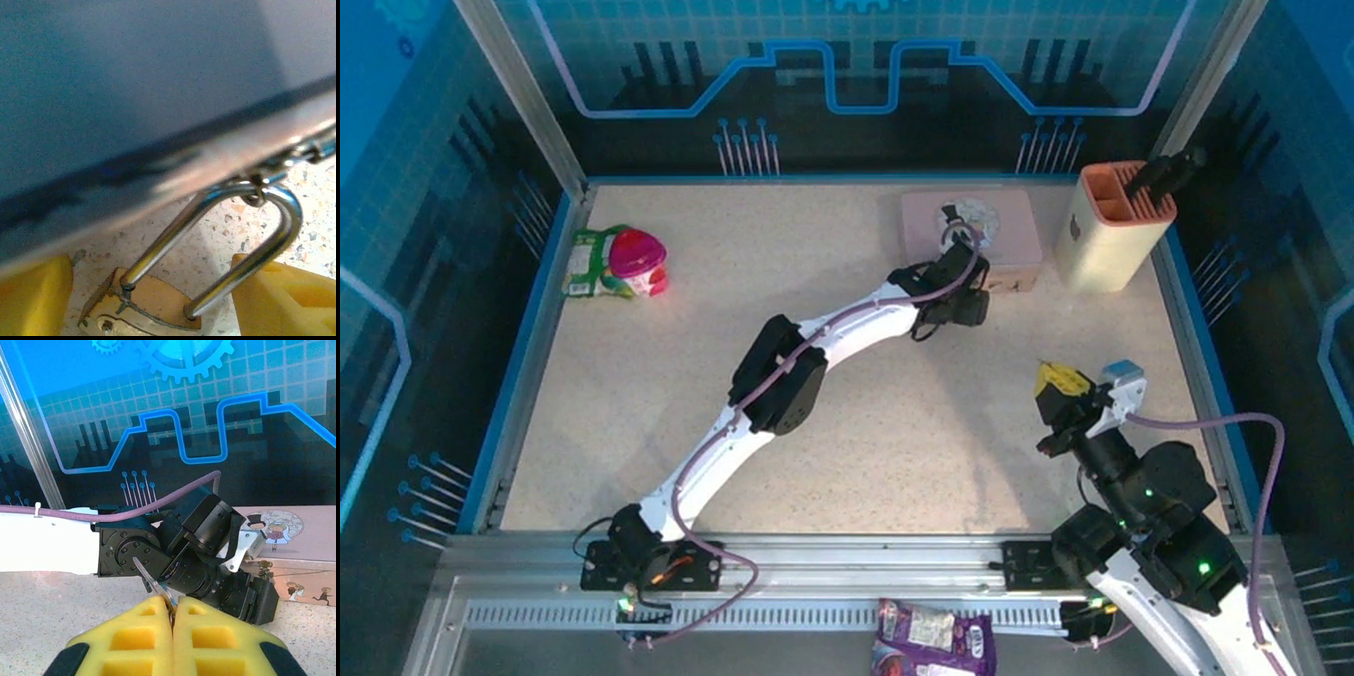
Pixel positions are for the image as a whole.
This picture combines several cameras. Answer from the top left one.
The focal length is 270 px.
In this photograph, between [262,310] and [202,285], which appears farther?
[202,285]

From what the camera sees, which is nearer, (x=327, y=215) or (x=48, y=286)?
(x=48, y=286)

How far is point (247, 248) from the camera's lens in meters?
0.113

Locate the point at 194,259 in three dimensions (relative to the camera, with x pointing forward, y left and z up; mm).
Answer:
(106, -10, -35)

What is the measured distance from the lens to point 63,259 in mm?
84

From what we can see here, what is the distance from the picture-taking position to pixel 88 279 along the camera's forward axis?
9.3cm

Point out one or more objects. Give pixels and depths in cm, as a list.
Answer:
- padlock (149, 318): 7.5 cm

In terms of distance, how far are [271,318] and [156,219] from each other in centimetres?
5.0

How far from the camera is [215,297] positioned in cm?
7.7

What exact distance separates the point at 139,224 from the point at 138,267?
1.16 inches

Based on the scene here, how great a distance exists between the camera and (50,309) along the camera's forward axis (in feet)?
0.241

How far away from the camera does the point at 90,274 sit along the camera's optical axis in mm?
94

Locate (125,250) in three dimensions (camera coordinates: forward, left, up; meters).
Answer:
(0.099, 0.016, -0.030)

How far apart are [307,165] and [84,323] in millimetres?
112

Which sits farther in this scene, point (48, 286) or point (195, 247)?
point (195, 247)

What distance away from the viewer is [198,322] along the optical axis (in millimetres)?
81

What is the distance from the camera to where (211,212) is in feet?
0.365
